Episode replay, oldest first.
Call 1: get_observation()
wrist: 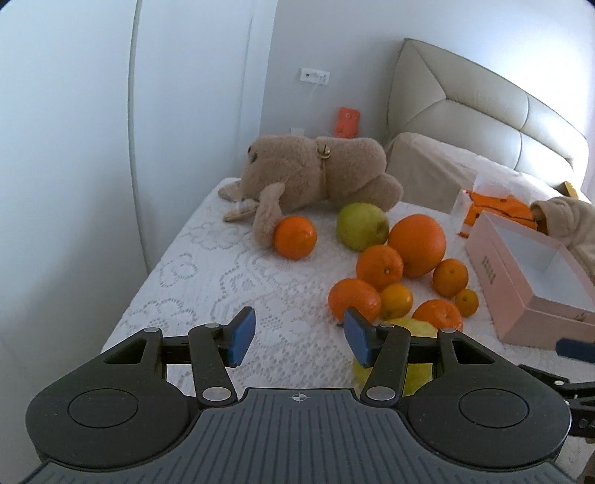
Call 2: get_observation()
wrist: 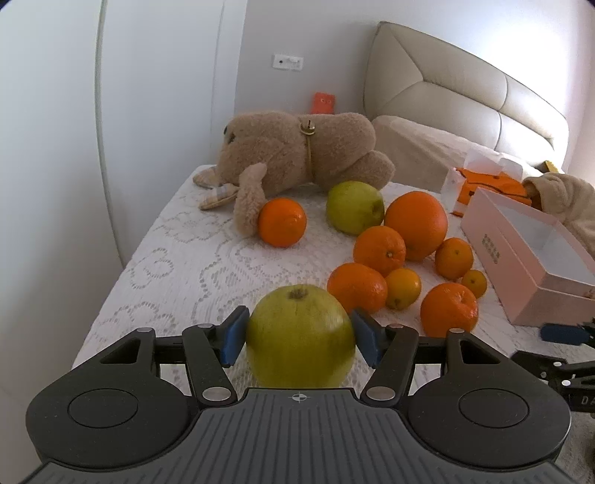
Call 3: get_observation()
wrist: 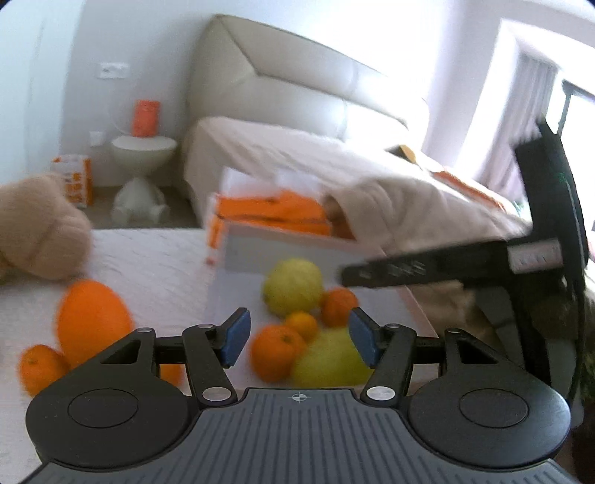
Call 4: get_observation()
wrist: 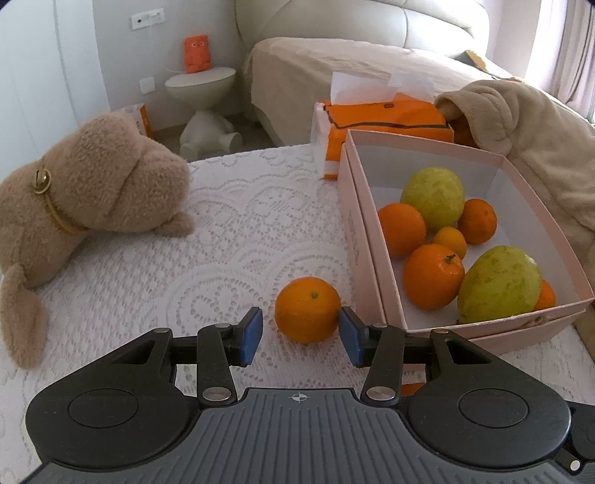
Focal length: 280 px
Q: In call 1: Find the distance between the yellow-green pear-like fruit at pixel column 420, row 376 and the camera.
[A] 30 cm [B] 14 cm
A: B
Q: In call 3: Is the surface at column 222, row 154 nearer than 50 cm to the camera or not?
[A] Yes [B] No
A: B
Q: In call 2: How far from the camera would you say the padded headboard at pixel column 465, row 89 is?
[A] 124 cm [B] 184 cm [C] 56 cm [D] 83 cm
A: A
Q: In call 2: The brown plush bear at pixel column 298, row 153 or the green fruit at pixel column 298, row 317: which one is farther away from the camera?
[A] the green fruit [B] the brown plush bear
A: B
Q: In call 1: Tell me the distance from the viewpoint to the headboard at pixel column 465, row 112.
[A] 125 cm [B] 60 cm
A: A
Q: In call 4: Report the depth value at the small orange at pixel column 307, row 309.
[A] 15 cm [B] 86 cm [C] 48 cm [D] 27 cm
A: A
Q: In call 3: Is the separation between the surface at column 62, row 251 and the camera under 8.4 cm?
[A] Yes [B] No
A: B
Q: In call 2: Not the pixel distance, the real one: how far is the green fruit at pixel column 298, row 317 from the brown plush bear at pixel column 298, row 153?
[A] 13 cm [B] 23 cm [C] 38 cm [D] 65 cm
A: B
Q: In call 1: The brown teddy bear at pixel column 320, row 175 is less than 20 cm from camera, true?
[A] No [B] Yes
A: A
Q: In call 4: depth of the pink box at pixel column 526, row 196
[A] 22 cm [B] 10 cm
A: A
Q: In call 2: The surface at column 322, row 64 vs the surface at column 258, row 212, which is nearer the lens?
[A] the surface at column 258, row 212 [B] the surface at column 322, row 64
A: A
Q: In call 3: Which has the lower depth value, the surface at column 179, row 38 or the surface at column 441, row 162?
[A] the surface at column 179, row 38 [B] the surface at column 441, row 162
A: A
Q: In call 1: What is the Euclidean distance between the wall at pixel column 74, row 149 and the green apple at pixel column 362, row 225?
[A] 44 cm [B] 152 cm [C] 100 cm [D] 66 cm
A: A
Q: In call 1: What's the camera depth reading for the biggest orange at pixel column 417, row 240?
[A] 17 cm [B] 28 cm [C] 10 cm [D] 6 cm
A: B
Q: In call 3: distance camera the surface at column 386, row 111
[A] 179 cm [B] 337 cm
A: A
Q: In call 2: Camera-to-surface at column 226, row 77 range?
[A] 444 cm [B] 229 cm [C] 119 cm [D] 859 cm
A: C
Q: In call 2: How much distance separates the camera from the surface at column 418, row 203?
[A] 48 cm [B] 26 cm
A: B
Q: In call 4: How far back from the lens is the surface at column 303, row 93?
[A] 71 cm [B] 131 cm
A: A
